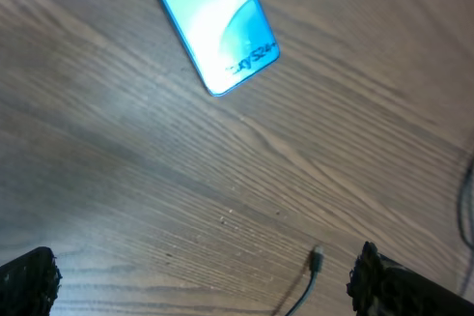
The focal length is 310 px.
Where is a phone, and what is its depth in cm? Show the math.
Location: (217, 34)
Edge pixels: (180, 41), (259, 1)
Size in the image = √((259 − 180)² + (41 − 1)²) = 89 px
True size ≈ 7.6 cm
Depth = focal length × true size / size in the image = 310 × 7.6 / 89 = 26.5 cm
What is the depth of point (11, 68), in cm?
21.8
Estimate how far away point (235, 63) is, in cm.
26.7
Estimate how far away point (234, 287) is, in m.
0.321
